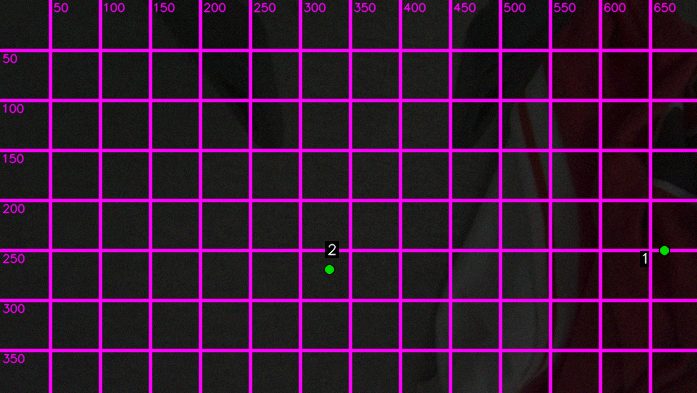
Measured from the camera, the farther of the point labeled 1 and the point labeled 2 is the point labeled 2.
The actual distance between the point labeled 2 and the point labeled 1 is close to 114 mm.
